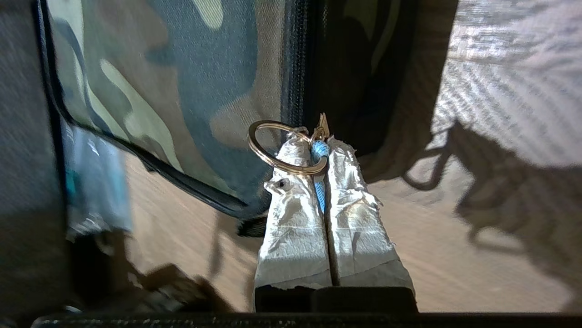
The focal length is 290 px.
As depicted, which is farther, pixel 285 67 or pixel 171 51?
pixel 171 51

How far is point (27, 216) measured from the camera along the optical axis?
2.103ft

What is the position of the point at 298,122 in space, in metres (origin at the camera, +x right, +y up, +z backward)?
(0.003, 0.022, -0.149)

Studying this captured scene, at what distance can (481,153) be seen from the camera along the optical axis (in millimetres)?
239

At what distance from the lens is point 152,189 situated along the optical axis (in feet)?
1.968

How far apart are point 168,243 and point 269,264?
600 millimetres

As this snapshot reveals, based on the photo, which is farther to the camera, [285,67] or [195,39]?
[195,39]

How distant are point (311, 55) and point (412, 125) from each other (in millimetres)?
168

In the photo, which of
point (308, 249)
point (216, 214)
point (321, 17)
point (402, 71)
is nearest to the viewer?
point (308, 249)

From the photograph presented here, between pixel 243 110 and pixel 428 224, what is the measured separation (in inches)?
8.23

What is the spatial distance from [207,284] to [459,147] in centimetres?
48.1

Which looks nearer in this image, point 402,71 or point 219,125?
point 219,125

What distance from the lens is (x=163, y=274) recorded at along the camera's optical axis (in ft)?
2.153

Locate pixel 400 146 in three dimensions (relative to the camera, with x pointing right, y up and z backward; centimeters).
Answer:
(10.4, 1.8, -27.9)

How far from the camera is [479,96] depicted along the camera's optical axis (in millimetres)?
233

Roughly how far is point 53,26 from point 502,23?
39.7cm

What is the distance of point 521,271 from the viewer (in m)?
0.236

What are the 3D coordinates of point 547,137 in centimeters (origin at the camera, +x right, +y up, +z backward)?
(18.5, 2.1, -21.1)

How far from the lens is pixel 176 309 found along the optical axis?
485 millimetres

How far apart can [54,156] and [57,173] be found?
4.1 cm

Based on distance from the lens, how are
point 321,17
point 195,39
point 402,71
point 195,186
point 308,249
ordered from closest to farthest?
1. point 308,249
2. point 321,17
3. point 195,39
4. point 195,186
5. point 402,71

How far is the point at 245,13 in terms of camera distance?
0.483 ft

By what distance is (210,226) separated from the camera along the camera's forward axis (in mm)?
496
